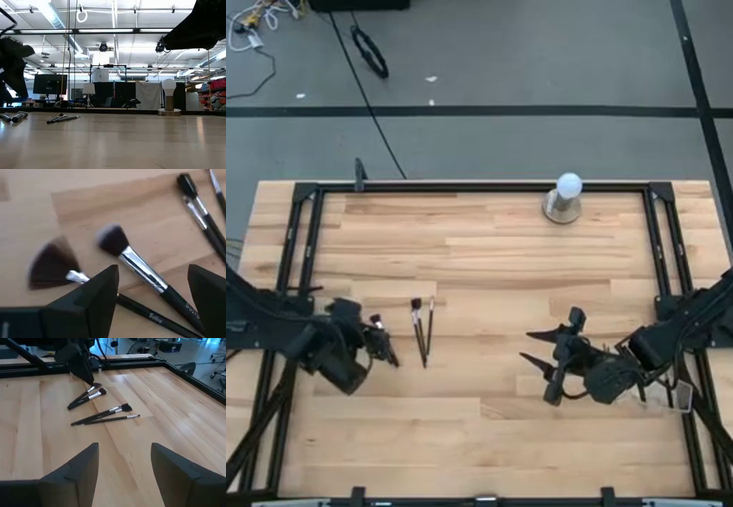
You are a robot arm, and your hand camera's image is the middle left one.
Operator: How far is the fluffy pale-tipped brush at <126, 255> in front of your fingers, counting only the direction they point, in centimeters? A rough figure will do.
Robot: 4 centimetres
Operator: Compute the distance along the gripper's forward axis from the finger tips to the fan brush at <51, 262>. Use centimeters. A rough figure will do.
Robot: 2 centimetres
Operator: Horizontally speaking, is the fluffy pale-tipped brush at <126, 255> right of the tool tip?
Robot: nope
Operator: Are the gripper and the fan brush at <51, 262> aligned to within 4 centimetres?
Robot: nope
